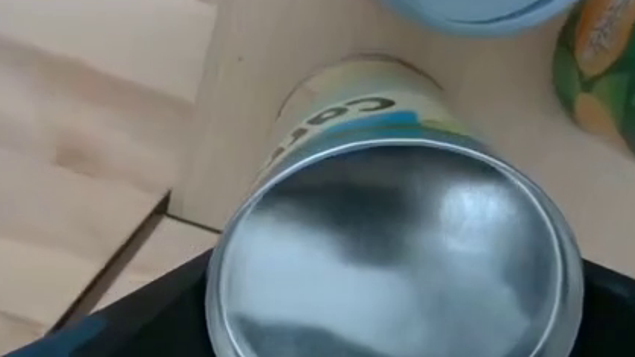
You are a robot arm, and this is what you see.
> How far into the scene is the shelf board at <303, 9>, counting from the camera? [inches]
Around 6.5 in.
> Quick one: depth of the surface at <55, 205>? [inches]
Around 9.6 in.
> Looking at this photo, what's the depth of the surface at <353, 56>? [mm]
Around 169 mm.
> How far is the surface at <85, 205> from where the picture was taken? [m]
Around 0.244 m.
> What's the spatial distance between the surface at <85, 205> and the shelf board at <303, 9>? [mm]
Around 150 mm.
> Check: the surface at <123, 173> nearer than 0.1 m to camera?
No.
